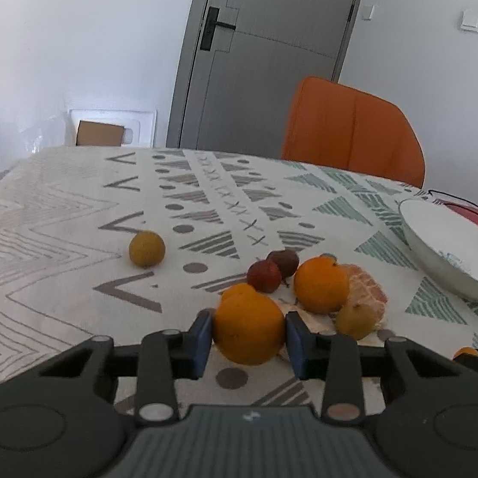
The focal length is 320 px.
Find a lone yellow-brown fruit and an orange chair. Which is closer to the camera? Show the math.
Lone yellow-brown fruit: pixel (146, 249), depth ≈ 21.8 cm
Orange chair: pixel (352, 128), depth ≈ 80.8 cm
Comparison: 21.8 < 80.8
Closer to the camera: lone yellow-brown fruit
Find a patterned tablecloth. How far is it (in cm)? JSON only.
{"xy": [39, 249], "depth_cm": 20.8}
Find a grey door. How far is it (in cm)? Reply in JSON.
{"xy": [267, 51], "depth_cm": 144.0}
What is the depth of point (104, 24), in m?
1.131
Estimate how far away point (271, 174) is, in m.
0.439
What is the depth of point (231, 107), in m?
1.562
